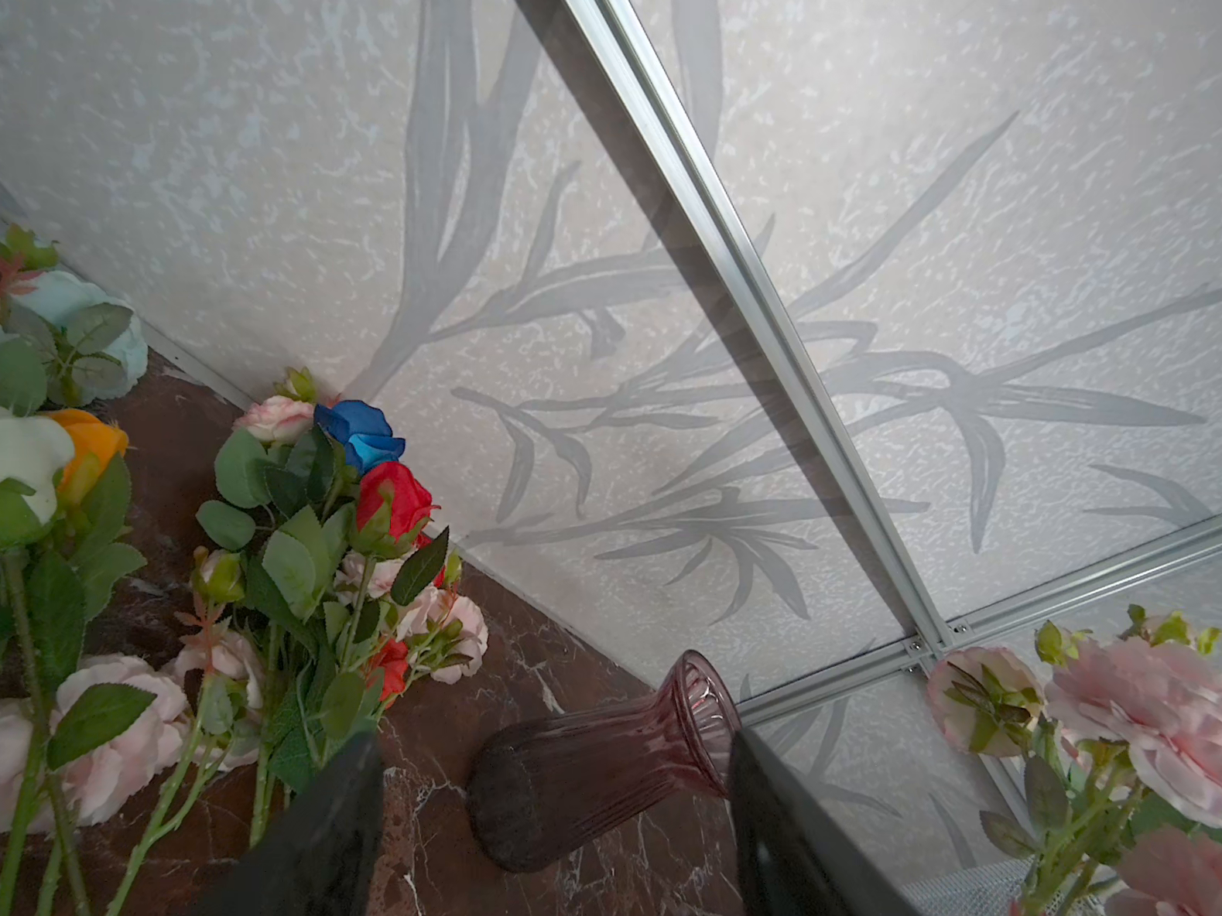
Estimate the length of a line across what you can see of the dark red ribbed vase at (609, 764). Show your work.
Physical size ≈ 22.7 cm
Opposite edges: (472, 822), (736, 711)
Size in the image = sqrt((736 - 472)^2 + (822 - 711)^2) = 286 px
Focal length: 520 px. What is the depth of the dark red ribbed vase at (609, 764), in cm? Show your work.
Distance from the camera = focal length * physical size / size in the image = 520 * 22.7 / 286 = 41.3 cm
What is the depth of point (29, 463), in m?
0.239
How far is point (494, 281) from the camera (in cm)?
43.3
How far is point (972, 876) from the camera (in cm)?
62.9
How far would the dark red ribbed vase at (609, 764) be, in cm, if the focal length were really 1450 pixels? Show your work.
Distance from the camera = focal length * physical size / size in the image = 1450 * 22.7 / 286 = 115.1 cm
